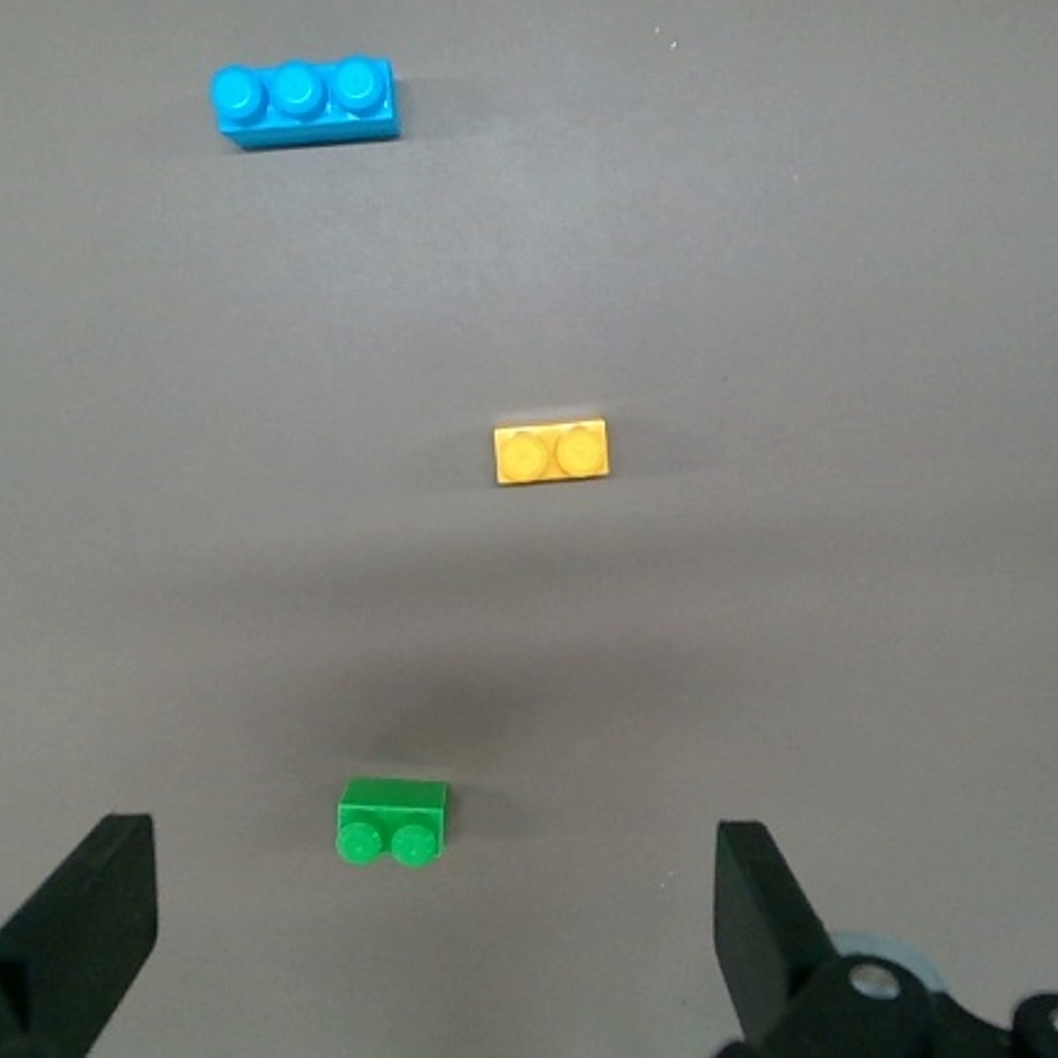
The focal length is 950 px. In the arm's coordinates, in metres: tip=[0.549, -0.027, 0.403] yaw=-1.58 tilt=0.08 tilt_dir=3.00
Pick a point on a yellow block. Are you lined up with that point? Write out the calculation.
Yellow block: at (559, 451)
Going straight down, the gripper lands at: (489, 472)
Error right in the picture ≈ 0.040 m
Error up in the picture ≈ 0.016 m
Picture right, in the arm's axes = (cos(yaw), sin(yaw)) = (cos(-1.58), sin(-1.58)) = (-0.009, -1.000)
Picture up, in the arm's axes = (-sin(yaw), cos(yaw)) = (1.000, -0.009)
Move = error right · picture right + error up · picture up = 0.040 · (-0.009, -1.000) + 0.016 · (1.000, -0.009) = (0.016, -0.040) m
Goal = tip + move = (0.549, -0.027) + (0.016, -0.040) = (0.565, -0.067) m
Distance to move = √(0.016² + (-0.040)²) = 0.043 m
Lined up (within 0.02 m)? 0.043 ≥ 0.02, so no
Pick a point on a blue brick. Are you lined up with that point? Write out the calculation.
Blue brick: at (287, 104)
Going straight down, the gripper lands at: (489, 472)
Error right in the picture ≈ -0.101 m
Error up in the picture ≈ 0.202 m
Picture right, in the arm's axes = (cos(yaw), sin(yaw)) = (cos(-1.58), sin(-1.58)) = (-0.009, -1.000)
Picture up, in the arm's axes = (-sin(yaw), cos(yaw)) = (1.000, -0.009)
Move = error right · picture right + error up · picture up = -0.101 · (-0.009, -1.000) + 0.202 · (1.000, -0.009) = (0.203, 0.099) m
Goal = tip + move = (0.549, -0.027) + (0.203, 0.099) = (0.752, 0.072) m
Distance to move = √(0.203² + 0.099²) = 0.226 m
Lined up (within 0.02 m)? 0.226 ≥ 0.02, so no
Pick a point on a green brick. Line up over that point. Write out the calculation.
Green brick: at (385, 814)
Going straight down, the gripper lands at: (489, 472)
Error right in the picture ≈ -0.064 m
Error up in the picture ≈ -0.197 m
Picture right, in the arm's axes = (cos(yaw), sin(yaw)) = (cos(-1.58), sin(-1.58)) = (-0.009, -1.000)
Picture up, in the arm's axes = (-sin(yaw), cos(yaw)) = (1.000, -0.009)
Move = error right · picture right + error up · picture up = -0.064 · (-0.009, -1.000) + (-0.197) · (1.000, -0.009) = (-0.196, 0.066) m
Goal = tip + move = (0.549, -0.027) + (-0.196, 0.066) = (0.353, 0.039) m
Distance to move = √((-0.196)² + 0.066²) = 0.207 m
Lined up to begin with (within 0.02 m)? 0.207 ≥ 0.02, so no
